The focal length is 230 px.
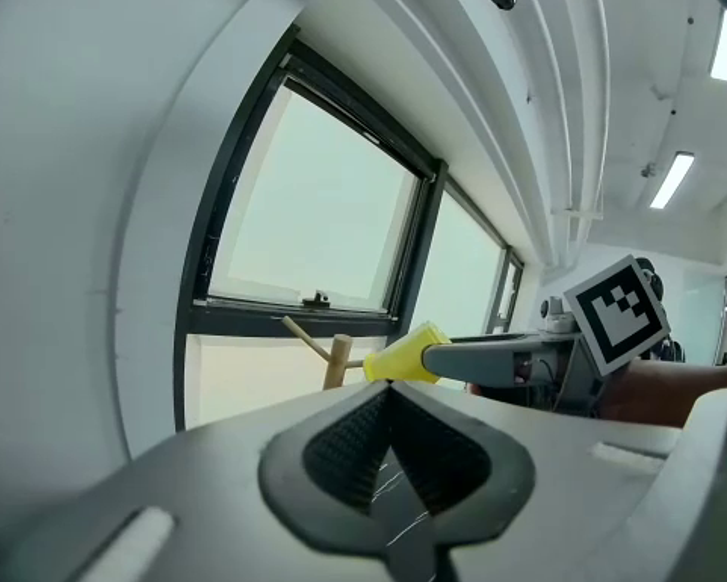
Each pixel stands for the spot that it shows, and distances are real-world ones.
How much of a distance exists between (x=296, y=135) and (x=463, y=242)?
133.5 centimetres

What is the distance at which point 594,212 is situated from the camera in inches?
47.11

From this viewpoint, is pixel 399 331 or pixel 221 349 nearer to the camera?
pixel 221 349

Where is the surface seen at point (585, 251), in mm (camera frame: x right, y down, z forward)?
(3875, -611, 2876)

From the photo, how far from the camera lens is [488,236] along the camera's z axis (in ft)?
6.239

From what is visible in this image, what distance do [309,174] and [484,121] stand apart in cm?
82.1

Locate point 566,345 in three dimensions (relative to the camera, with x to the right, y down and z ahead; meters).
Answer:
(0.142, 0.043, 0.125)

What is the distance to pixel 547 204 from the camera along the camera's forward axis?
4.730ft

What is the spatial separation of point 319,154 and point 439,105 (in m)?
0.488

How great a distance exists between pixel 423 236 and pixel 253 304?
81.1 centimetres

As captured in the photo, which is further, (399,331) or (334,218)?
(399,331)

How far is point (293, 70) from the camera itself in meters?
0.504

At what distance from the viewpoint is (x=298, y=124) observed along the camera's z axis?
65.5 cm

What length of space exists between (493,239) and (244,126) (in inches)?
85.69

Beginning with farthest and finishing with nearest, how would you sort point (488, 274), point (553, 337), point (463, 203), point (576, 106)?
point (488, 274), point (463, 203), point (576, 106), point (553, 337)

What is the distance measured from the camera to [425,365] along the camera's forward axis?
0.611 feet

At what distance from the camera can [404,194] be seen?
1051 mm

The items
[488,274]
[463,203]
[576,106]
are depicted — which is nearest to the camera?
[576,106]

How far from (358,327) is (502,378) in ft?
2.784

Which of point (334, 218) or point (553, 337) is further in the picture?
point (334, 218)

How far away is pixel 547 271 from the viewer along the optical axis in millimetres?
3232

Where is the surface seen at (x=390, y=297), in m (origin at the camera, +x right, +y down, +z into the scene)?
(0.133, 0.031, 1.118)

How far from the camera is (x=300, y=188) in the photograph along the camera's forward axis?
0.737 m
